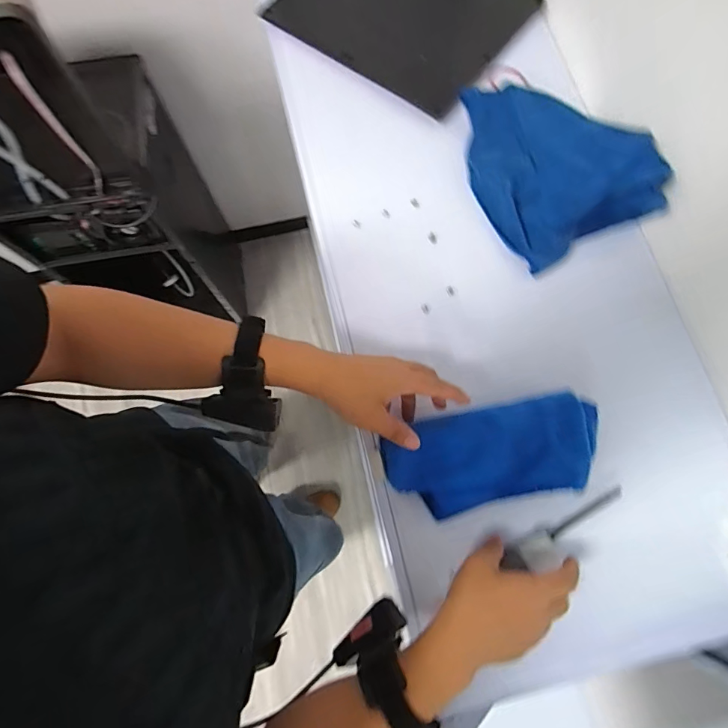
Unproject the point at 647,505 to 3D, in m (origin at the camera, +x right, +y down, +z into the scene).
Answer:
(0.298, 0.149, 0.455)

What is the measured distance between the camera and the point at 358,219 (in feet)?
1.793

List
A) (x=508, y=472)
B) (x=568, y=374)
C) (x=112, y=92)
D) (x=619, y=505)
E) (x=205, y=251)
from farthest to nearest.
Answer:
(x=205, y=251), (x=112, y=92), (x=568, y=374), (x=619, y=505), (x=508, y=472)

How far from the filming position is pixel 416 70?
71.0 cm

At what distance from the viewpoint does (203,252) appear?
151.3 centimetres

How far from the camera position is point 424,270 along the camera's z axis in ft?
1.740

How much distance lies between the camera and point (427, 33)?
2.270ft

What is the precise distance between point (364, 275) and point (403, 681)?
1.350 feet

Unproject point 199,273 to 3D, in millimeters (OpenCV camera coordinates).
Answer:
(-379, -210, 997)

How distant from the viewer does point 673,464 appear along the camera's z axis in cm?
46.7

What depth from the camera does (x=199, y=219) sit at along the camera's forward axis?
132.9 cm

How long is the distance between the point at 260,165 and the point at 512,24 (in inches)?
32.74

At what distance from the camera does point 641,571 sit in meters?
0.433

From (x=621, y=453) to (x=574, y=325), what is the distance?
0.154m

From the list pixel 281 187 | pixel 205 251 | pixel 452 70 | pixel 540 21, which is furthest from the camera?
pixel 205 251

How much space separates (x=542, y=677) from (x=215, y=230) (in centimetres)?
139.6

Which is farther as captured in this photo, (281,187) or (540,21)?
(281,187)

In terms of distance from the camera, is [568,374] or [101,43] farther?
[101,43]

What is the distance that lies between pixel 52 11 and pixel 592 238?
1060 mm

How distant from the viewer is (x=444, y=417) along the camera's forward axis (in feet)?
1.499

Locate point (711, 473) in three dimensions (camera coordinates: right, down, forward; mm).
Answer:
(370, 117, 460)

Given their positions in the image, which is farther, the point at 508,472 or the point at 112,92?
the point at 112,92

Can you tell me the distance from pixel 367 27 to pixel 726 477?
800 millimetres
